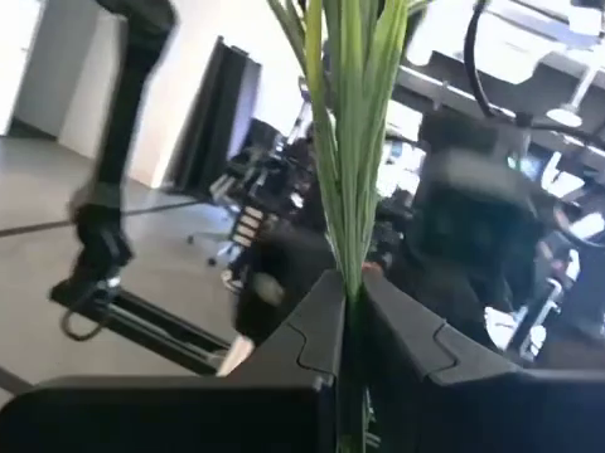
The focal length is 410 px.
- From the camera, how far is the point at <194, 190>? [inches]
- 157.2 inches.
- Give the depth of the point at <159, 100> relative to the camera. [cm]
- 389.4 centimetres.
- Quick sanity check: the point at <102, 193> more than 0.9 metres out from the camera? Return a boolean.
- False
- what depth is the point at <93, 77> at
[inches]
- 155.8 inches.
